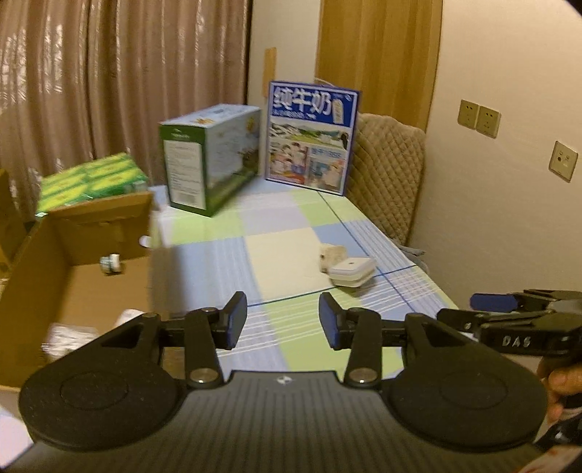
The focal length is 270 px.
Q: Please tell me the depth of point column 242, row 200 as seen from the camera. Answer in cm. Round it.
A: 66
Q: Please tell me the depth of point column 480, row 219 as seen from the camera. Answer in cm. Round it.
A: 75
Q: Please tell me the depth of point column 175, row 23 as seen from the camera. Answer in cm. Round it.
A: 102
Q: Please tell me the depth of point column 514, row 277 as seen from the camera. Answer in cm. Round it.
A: 63
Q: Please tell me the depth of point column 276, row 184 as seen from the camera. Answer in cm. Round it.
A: 75
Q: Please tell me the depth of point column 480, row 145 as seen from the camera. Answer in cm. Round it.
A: 70
